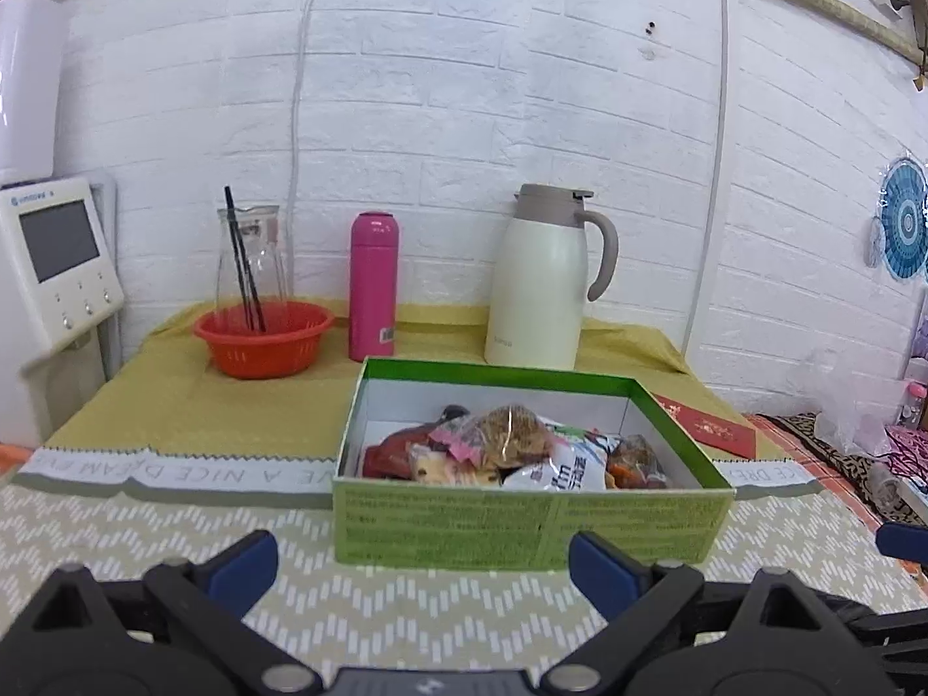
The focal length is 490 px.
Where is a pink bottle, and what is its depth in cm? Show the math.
Pixel: (376, 234)
Opposite edges: (349, 286), (396, 287)
Apparent size = √((396 − 349)² + (287 − 286)²) = 47 px
Actual size ≈ 6.1 cm
Distance from the camera = focal length × actual size ÷ apparent size = 490 × 6.1 ÷ 47 = 63.6 cm
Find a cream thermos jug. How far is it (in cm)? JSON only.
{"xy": [540, 296], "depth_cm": 60.8}
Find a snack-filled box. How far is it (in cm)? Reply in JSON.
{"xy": [391, 524], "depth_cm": 29.6}
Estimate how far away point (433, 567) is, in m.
0.32
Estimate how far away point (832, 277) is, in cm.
74.2
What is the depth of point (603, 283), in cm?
57.6
